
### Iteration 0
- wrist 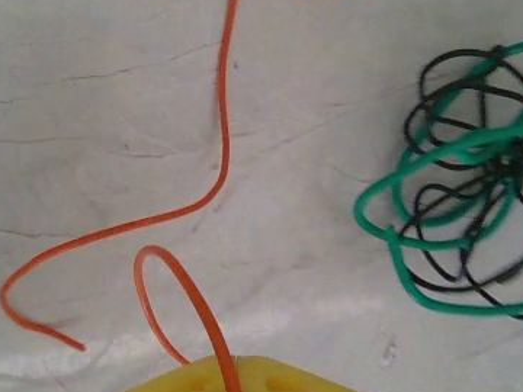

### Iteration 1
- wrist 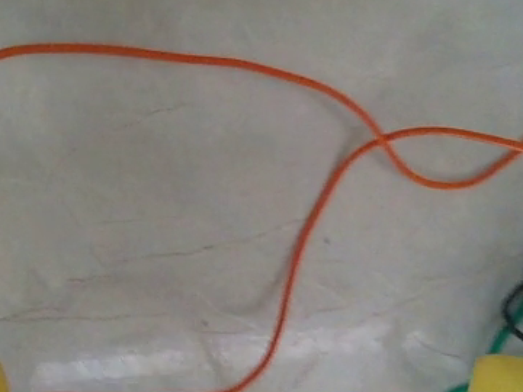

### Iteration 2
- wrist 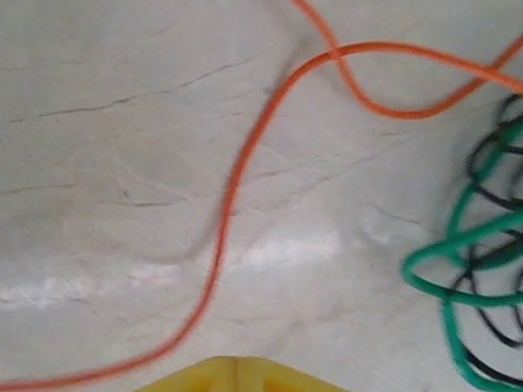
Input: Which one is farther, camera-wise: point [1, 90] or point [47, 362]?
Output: point [47, 362]
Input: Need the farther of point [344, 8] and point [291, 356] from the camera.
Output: point [291, 356]
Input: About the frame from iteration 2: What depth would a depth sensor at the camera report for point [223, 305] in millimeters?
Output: ~136 mm
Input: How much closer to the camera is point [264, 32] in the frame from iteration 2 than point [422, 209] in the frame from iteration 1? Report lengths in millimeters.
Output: 35 mm
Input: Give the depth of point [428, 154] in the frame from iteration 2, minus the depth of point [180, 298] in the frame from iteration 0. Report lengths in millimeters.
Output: -22 mm
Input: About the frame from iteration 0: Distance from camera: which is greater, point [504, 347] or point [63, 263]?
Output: point [504, 347]
